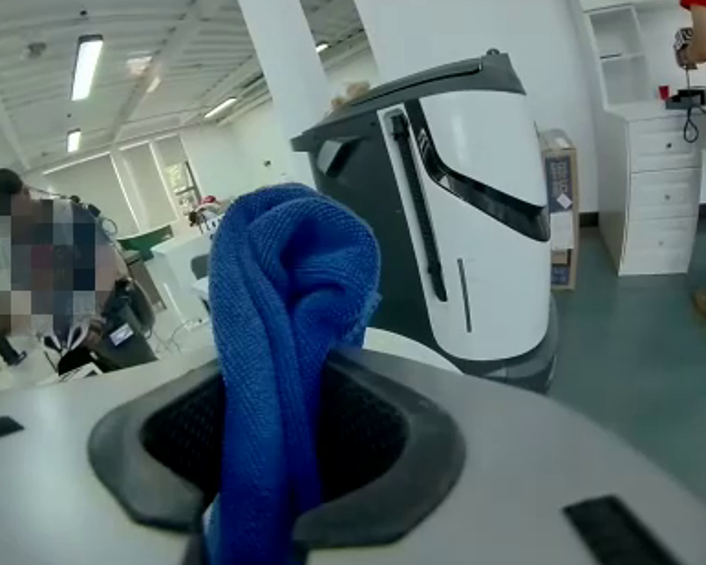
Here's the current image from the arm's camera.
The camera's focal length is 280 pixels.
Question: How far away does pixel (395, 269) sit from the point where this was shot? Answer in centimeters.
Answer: ~85.1 cm

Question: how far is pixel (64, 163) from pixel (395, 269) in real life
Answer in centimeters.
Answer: ~562.9 cm

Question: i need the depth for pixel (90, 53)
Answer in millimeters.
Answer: ~954 mm

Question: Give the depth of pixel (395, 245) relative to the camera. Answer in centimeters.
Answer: ~80.8 cm

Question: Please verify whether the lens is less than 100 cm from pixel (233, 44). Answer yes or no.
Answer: no

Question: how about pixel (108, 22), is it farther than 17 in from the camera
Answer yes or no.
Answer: yes

